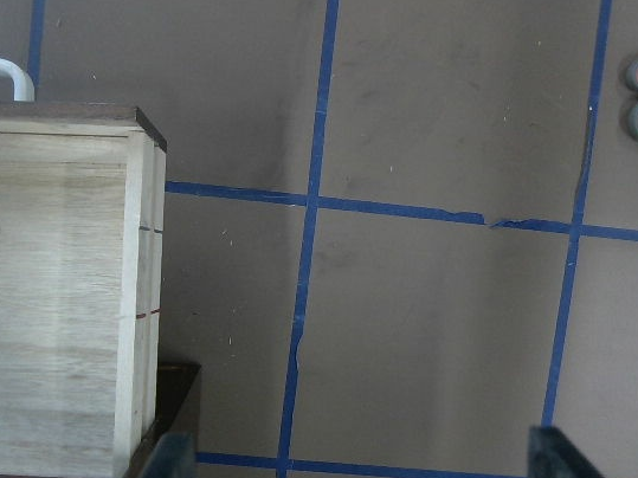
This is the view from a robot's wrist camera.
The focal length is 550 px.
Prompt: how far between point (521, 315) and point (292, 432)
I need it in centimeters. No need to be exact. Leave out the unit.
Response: 23

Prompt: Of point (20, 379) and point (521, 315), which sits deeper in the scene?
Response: point (521, 315)

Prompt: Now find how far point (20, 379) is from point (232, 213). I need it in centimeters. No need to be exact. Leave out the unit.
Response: 20

